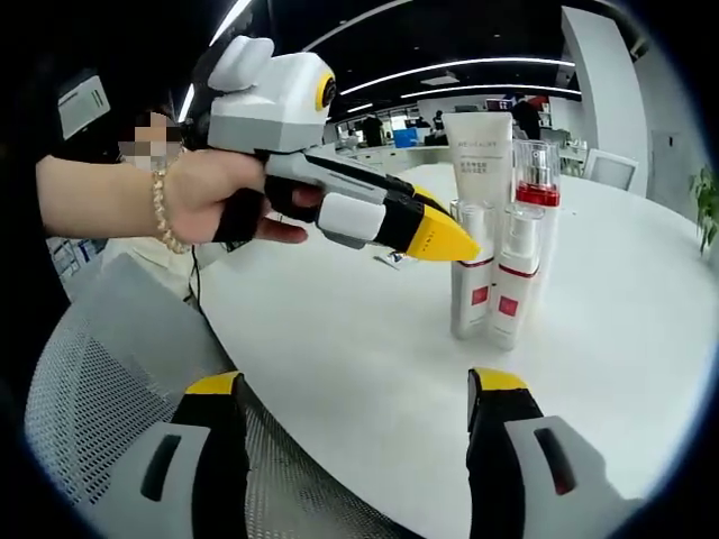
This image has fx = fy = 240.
<question>Point (254, 297) is how far from the camera?</question>
<answer>34.2 centimeters.</answer>
<question>Point (409, 283) is how far from the camera?</question>
<answer>29.0 centimeters.</answer>
<question>Point (345, 365) is how far from the camera?</question>
<answer>20.4 centimeters.</answer>
<question>Point (312, 195) is how far from the camera?</question>
<answer>12.3 centimeters.</answer>
<question>Point (548, 201) is how far from the camera?</question>
<answer>12.5 centimeters.</answer>
<question>Point (485, 300) is how far from the camera?</question>
<answer>16.1 centimeters.</answer>
<question>I need the actual distance from point (548, 201) to point (312, 195), not the on-screen one.</question>
<answer>16.3 centimeters.</answer>
<question>Range to point (175, 175)?</question>
<answer>10.3 centimeters.</answer>
